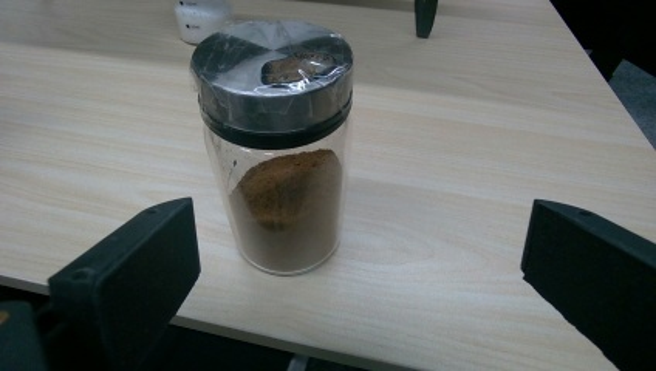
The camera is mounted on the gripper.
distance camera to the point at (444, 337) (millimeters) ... 173
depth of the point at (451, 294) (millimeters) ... 190
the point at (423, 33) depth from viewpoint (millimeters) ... 417
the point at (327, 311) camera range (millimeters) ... 182
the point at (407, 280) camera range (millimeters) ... 195
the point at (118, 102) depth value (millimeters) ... 309
